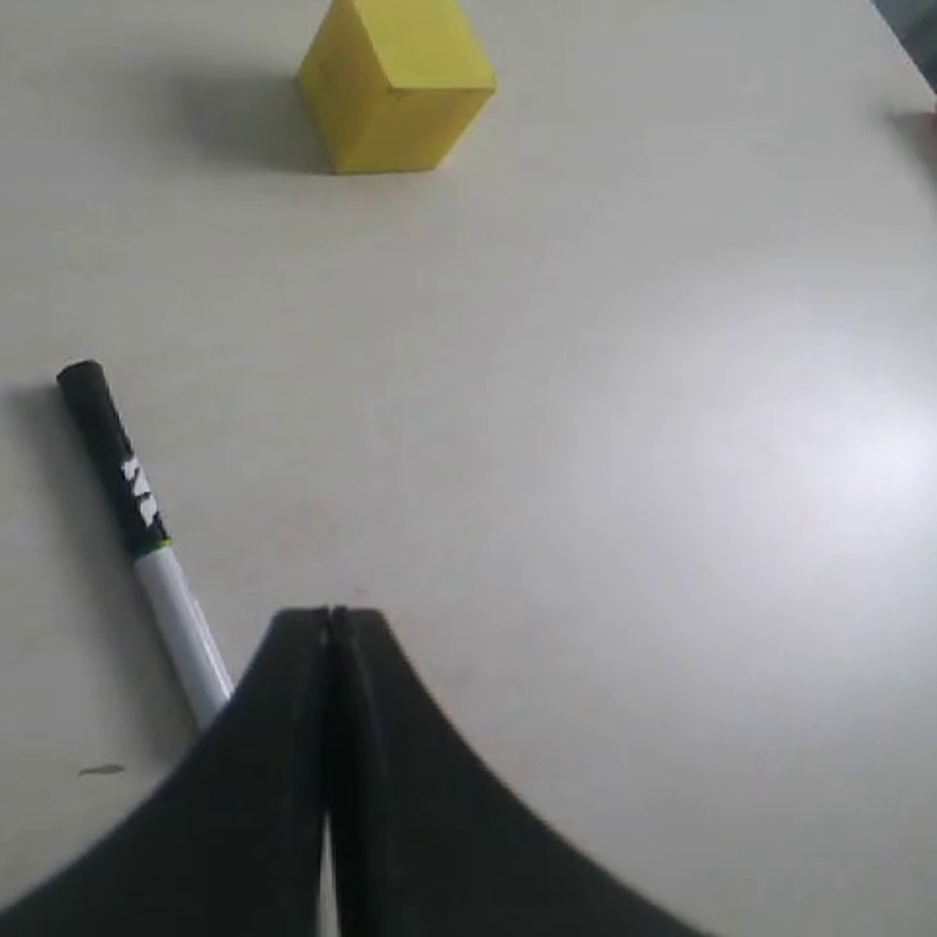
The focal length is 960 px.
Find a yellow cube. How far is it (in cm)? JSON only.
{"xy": [393, 84], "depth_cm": 41.5}
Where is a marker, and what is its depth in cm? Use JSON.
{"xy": [141, 541], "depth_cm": 33.4}
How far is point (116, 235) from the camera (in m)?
0.40
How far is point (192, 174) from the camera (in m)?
0.42
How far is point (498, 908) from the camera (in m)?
0.06
